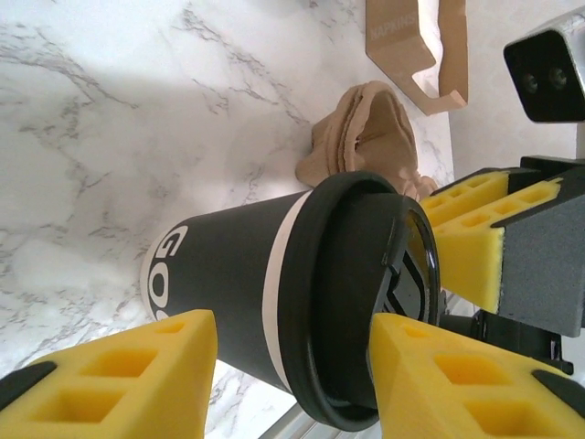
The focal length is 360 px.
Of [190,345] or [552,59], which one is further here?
[552,59]

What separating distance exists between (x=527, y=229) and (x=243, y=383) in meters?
0.180

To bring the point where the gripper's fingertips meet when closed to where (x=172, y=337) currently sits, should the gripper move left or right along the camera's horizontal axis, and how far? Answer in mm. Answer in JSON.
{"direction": "left", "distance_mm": 26}

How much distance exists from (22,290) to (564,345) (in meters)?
0.442

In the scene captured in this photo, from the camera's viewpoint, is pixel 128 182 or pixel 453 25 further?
pixel 453 25

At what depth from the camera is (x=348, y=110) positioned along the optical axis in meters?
0.240

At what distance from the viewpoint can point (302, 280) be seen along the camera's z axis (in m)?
0.085

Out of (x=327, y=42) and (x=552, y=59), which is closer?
(x=552, y=59)

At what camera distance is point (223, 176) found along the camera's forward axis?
0.219 metres

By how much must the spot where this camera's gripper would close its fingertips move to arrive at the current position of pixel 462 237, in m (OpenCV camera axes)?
(0.066, -0.022, 0.043)

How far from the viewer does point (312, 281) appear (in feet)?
0.282

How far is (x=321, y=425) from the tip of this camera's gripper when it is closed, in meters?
0.235

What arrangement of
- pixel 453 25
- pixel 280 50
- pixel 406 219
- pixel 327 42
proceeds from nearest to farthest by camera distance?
pixel 406 219
pixel 280 50
pixel 327 42
pixel 453 25

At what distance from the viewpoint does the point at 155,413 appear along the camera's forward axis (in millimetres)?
58

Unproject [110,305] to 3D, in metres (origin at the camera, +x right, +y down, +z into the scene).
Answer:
(-0.082, 0.040, 0.162)

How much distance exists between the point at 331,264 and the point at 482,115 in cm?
70.1

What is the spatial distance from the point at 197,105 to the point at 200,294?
12.6cm

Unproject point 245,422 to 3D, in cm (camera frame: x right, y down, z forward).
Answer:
(-2.9, 12.8, 22.3)

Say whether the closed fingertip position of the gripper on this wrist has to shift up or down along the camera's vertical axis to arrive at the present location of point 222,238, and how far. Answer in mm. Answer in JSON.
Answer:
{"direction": "up", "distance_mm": 23}

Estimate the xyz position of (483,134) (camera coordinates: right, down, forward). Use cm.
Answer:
(36.2, -15.6, 66.7)

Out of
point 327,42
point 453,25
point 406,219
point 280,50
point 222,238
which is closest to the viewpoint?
point 406,219

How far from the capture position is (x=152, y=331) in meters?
0.078

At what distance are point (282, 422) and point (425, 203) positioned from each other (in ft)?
0.595

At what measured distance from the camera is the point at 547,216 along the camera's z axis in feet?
0.414

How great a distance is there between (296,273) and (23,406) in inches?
2.16

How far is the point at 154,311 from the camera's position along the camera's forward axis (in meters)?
0.165

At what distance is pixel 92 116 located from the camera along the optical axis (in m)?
0.160
